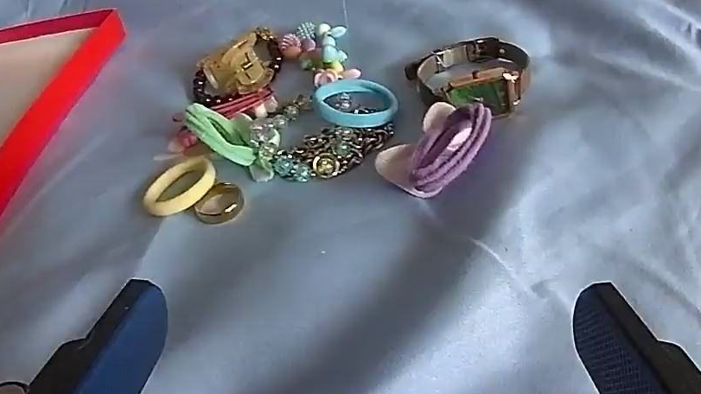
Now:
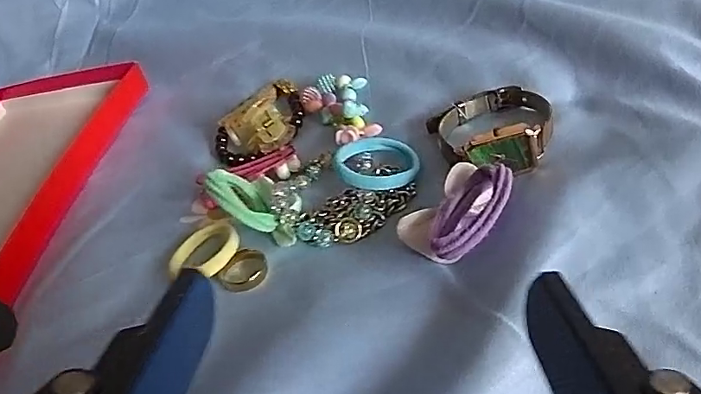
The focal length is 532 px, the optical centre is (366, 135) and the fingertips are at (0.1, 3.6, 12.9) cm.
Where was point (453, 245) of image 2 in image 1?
[432, 177]
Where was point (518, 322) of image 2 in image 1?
[496, 250]
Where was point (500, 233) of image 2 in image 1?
[478, 168]
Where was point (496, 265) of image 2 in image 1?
[474, 198]
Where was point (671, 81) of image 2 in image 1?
[645, 41]
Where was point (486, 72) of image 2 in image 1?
[464, 24]
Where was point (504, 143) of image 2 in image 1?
[482, 87]
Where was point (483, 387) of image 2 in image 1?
[462, 314]
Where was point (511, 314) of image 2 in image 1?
[490, 243]
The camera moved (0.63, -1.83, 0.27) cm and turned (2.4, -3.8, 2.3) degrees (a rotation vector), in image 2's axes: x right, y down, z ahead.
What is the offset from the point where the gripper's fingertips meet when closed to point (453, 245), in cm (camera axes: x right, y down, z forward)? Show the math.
In image 1: (432, 177)
Lens distortion: small
Corrected for the turn = (432, 177) rotated by (-2.4, 3.8, -2.3) degrees = (471, 197)
Parallax in y = 197 - 245 = -48 px
Pixels from centre = 197 - 135 = 62 px
Depth = (focal length * move down - pixels from centre * move ahead) / parallax = (532 * (-1.83) - 62 * 0.27) / (-48) = (-973.56 - 16.74) / (-48) = -990.3 / (-48) = 20.6 cm
Right of the camera = (x - centre x) * depth / focal length = (453 - 366) * 20.6 / 532 = 3.4 cm
Down from the camera = (y - centre y) * depth / focal length = (245 - 135) * 20.6 / 532 = 4.3 cm
From the fingertips = (right, down, depth) - fingertips = (3.4, 4.3, 20.6) - (0.1, 3.6, 12.9) = (3.3, 0.7, 7.7) cm
Between the fingers? no
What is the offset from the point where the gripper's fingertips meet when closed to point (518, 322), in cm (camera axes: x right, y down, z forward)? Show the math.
In image 1: (496, 250)
Lens distortion: too large to triangulate
Estimated depth ≈ 16.4 cm
Right of the camera ≈ 5.0 cm
Down from the camera ≈ 6.2 cm
From the fingertips = (right, down, depth) - fingertips = (5.0, 6.2, 16.4) - (0.1, 3.6, 12.9) = (4.9, 2.6, 3.5) cm
Between the fingers? no
